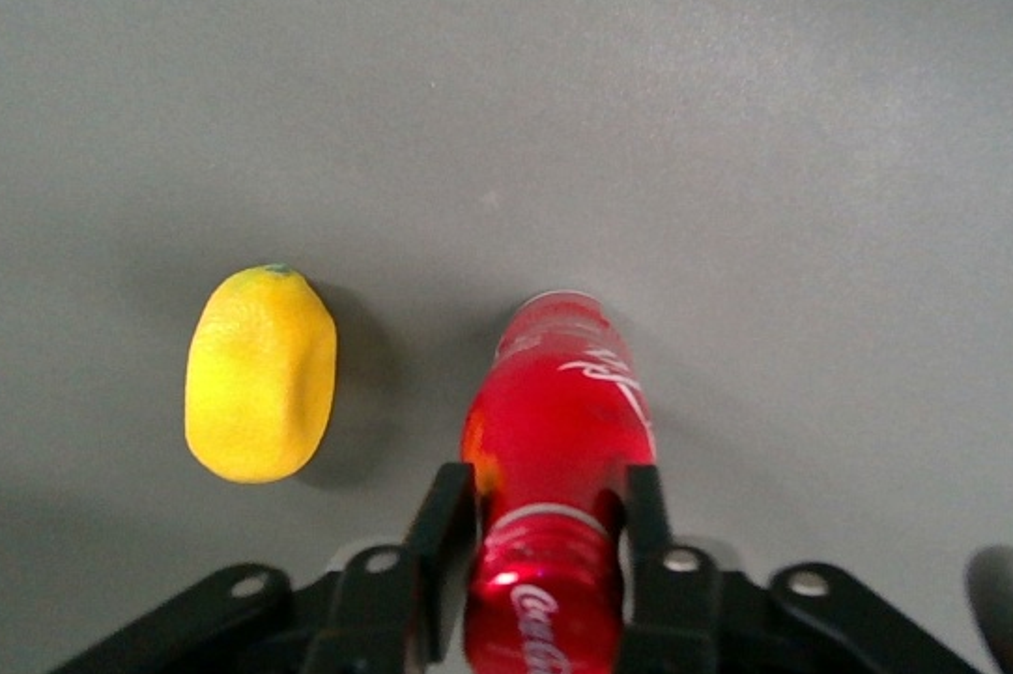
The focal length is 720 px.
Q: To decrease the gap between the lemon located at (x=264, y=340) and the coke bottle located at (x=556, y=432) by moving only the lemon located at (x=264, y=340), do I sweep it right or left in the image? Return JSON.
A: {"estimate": "right"}
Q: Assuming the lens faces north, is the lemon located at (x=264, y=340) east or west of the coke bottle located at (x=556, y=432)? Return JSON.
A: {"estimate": "west"}
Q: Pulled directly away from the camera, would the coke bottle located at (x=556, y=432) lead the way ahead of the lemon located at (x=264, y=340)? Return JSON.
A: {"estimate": "no"}
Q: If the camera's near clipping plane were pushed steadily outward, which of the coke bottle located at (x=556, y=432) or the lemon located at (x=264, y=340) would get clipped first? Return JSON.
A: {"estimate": "the coke bottle"}
